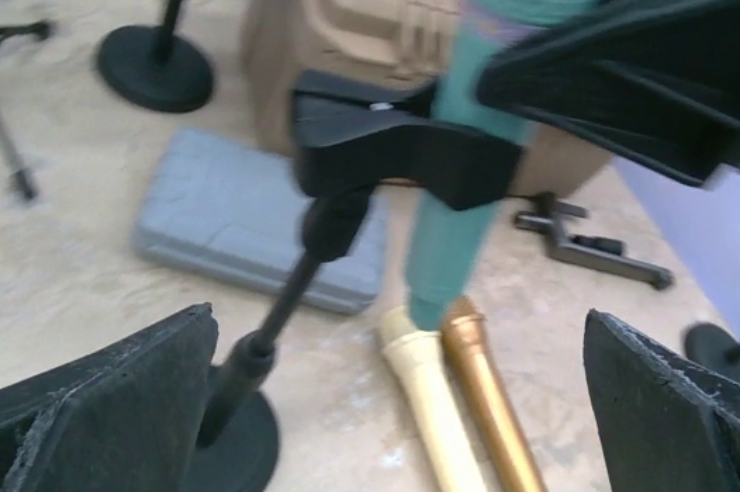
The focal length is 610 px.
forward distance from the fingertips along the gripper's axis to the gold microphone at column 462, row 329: 20.3 centimetres
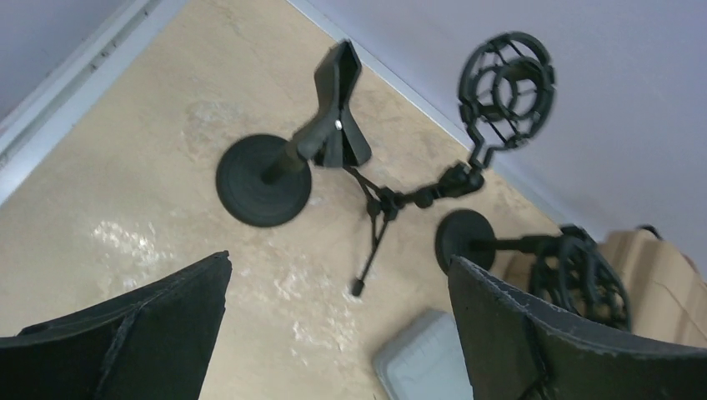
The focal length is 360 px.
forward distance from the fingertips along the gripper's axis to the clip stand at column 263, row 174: 20.7 centimetres
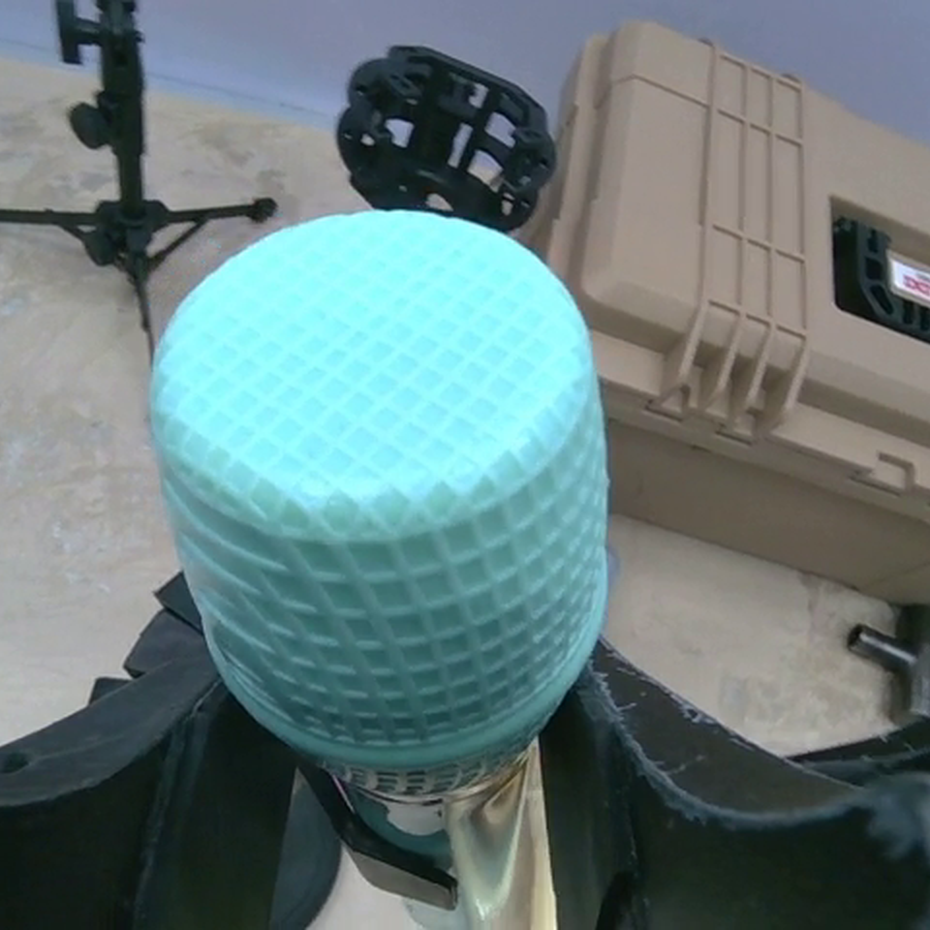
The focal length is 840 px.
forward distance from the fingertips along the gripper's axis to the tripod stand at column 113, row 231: 34.5 centimetres
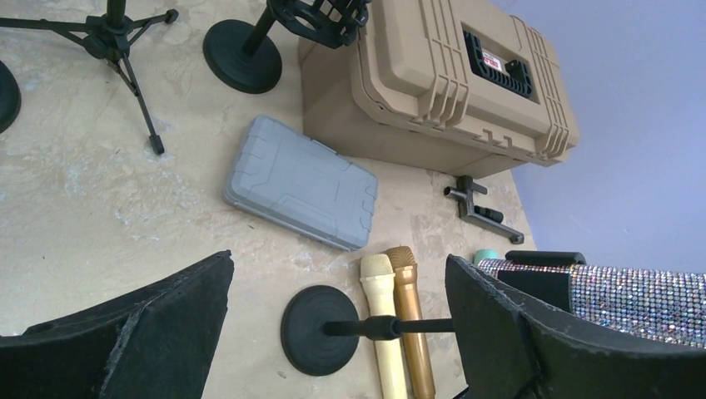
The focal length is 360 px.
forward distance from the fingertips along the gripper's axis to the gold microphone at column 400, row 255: 20.8 centimetres
